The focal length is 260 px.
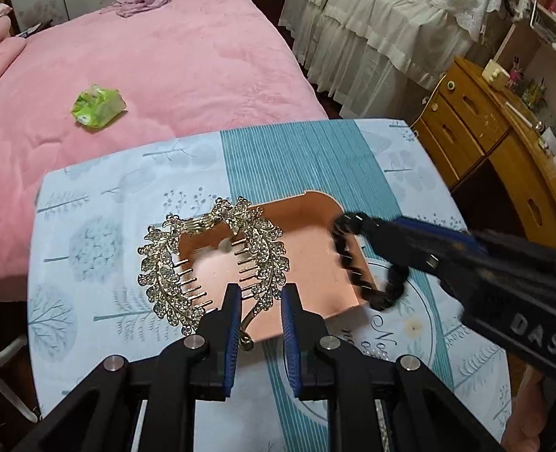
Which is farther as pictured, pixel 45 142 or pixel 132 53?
pixel 132 53

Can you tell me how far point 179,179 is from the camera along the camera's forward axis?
32.4 cm

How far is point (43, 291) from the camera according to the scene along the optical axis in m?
0.225

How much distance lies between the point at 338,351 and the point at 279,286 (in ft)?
0.196

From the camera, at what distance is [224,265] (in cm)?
27.7

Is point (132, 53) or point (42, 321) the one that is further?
point (132, 53)

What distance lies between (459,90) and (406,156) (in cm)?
63.2

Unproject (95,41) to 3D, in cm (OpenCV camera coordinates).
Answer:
(-78.5, -82.3, 73.6)

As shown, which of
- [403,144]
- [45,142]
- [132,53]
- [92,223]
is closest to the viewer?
[92,223]

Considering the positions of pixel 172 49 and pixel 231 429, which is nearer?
pixel 231 429

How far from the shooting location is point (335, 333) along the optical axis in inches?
10.52

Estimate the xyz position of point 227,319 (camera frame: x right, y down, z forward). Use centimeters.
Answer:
(-1.8, 3.5, 9.3)

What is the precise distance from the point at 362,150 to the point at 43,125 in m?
0.819

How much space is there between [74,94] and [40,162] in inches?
10.81

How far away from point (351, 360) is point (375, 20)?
4.308 ft

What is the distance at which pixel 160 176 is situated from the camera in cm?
32.3

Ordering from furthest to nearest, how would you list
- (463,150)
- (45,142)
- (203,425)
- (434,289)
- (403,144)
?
(463,150) > (45,142) > (403,144) > (434,289) > (203,425)

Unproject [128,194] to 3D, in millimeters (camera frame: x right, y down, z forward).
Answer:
(-194, -42, 304)

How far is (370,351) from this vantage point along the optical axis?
0.263 meters

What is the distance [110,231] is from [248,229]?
0.778 ft

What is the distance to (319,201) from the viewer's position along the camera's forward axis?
0.295 meters

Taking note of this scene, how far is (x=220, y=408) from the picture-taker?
0.704 ft

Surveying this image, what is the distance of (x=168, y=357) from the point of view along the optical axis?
0.069m
